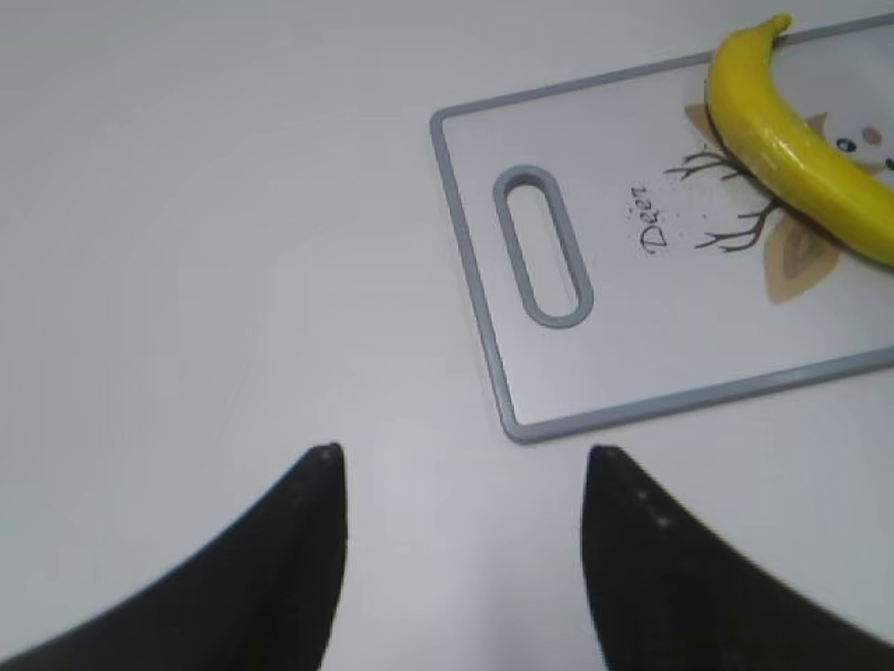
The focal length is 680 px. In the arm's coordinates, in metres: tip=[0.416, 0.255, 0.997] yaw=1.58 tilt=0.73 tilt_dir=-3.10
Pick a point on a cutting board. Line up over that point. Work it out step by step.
Cutting board: pixel (696, 294)
Where the gripper would land: (465, 554)
Error right in the image ≈ 0.125 m
Error up in the image ≈ 0.136 m
Image right, in the arm's axes = (cos(yaw), sin(yaw)) = (cos(1.58), sin(1.58)) = (-0.009, 1.000)
Image up, in the arm's axes = (-sin(yaw), cos(yaw)) = (-1.000, -0.009)
Move = error right × image right + error up × image up = 0.125 × (-0.009, 1.000) + 0.136 × (-1.000, -0.009) = (-0.137, 0.124) m
New position = tip + move = (0.416, 0.255) + (-0.137, 0.124) = (0.279, 0.379) m
Distance to move = √((-0.137)² + 0.124²) = 0.185 m
Already lined up (within 0.02 m)? 0.185 ≥ 0.02, so no
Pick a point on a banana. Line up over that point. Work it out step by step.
Banana: pixel (756, 122)
Where the gripper would land: (465, 554)
Error right in the image ≈ 0.158 m
Error up in the image ≈ 0.225 m
Image right, in the arm's axes = (cos(yaw), sin(yaw)) = (cos(1.58), sin(1.58)) = (-0.009, 1.000)
Image up, in the arm's axes = (-sin(yaw), cos(yaw)) = (-1.000, -0.009)
Move = error right × image right + error up × image up = 0.158 × (-0.009, 1.000) + 0.225 × (-1.000, -0.009) = (-0.226, 0.156) m
New position = tip + move = (0.416, 0.255) + (-0.226, 0.156) = (0.190, 0.411) m
Distance to move = √((-0.226)² + 0.156²) = 0.275 m
Already lined up (within 0.02 m)? 0.275 ≥ 0.02, so no
